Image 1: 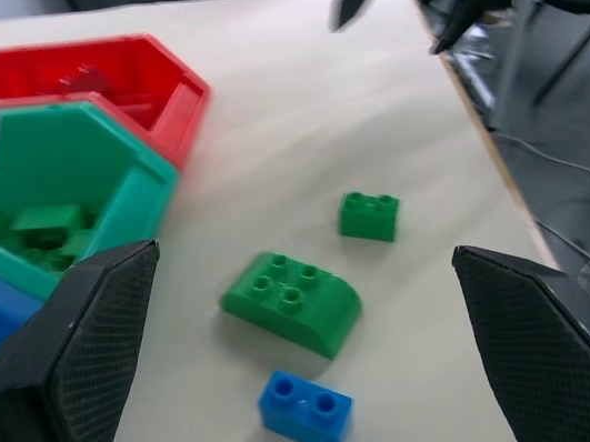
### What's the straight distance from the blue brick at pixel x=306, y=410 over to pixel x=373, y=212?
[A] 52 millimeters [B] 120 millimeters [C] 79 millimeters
[B]

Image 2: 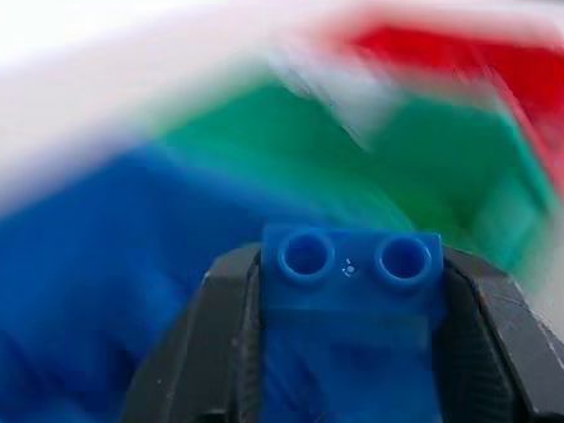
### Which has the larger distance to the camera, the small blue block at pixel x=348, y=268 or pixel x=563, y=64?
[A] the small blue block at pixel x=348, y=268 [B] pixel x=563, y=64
[B]

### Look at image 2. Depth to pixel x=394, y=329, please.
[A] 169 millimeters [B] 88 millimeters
[B]

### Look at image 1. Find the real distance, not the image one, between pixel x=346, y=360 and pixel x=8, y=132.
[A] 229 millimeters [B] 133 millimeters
[A]

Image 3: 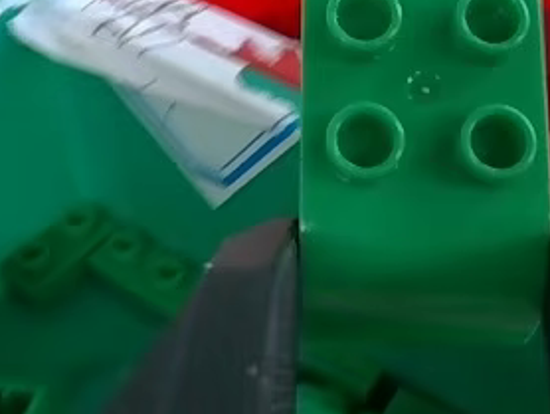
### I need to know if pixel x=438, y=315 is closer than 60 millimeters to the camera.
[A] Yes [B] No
[B]

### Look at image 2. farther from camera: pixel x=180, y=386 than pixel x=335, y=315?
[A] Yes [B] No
[B]

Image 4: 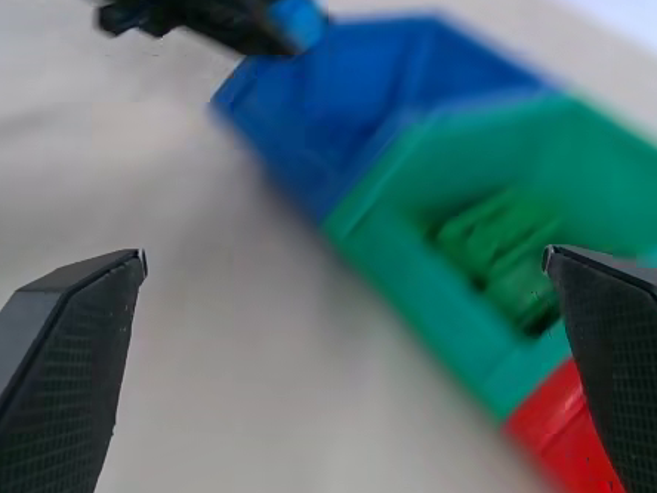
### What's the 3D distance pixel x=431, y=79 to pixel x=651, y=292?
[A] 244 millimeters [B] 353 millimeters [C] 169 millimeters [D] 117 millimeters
[B]

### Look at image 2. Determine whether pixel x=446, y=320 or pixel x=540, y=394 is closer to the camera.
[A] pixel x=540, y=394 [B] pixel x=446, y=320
[A]

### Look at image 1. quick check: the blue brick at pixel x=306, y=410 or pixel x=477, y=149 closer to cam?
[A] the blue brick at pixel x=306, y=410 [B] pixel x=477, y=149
[A]

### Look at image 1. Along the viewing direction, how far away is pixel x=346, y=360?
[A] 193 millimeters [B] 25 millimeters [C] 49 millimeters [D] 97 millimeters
[A]

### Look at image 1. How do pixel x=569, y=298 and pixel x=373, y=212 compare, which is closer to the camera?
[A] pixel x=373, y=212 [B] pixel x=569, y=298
[B]

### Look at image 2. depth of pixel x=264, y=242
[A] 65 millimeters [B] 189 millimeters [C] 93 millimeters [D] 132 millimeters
[C]

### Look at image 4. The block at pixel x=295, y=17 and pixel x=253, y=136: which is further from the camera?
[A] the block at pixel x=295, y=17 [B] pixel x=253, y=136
[B]

